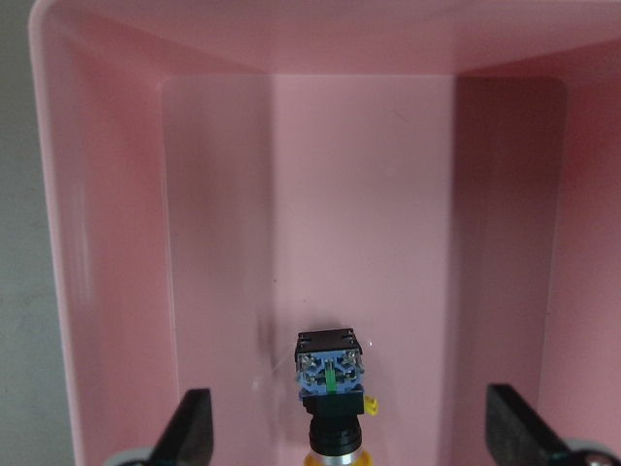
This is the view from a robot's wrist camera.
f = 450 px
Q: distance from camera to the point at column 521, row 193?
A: 24.7 centimeters
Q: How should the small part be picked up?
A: Gently, gripping its sides
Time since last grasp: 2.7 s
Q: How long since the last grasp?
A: 2.7 s
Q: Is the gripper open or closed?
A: Open
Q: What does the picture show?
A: A small black and blue part with yellow pieces lies in a pink plastic bin, seen from above between two dark gripper fingers.
